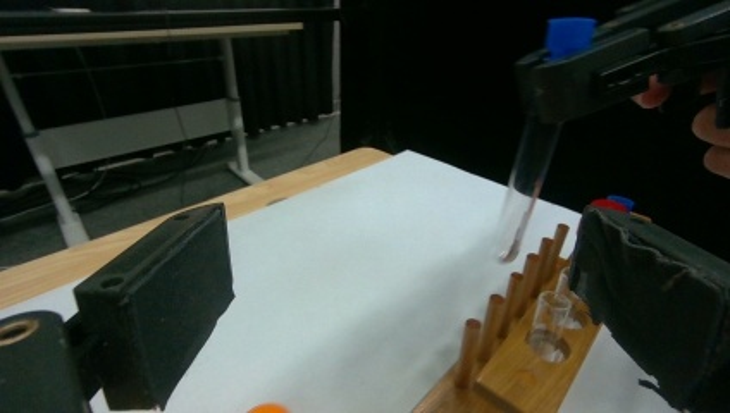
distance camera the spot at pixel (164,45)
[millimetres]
Estimated at 1717 millimetres.
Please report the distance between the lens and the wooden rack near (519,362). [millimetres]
It's 187 millimetres away.
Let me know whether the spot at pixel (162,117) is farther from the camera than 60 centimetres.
yes
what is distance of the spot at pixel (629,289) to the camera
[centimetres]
7.4 centimetres from the camera.
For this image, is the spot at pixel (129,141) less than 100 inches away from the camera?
yes
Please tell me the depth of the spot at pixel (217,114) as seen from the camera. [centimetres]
It's roughly 170.4 centimetres from the lens.
